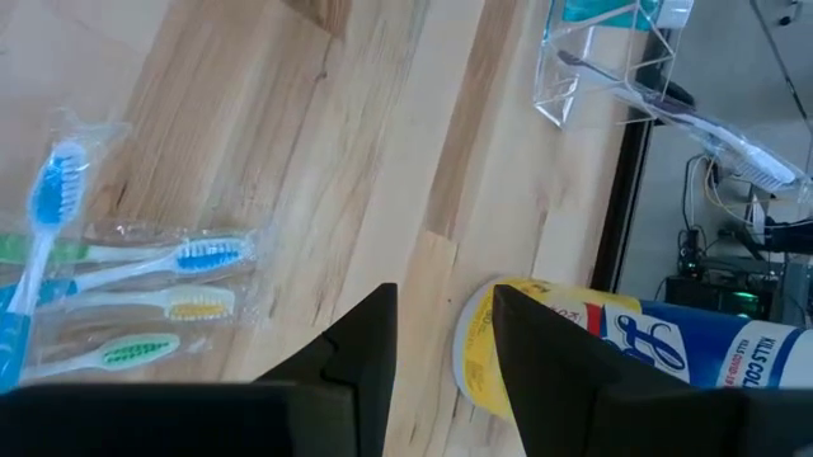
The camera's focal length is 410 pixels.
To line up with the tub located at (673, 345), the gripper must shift right.
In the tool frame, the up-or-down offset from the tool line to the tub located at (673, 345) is 2.7 inches down.
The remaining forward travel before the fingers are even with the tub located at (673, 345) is 2.8 inches.
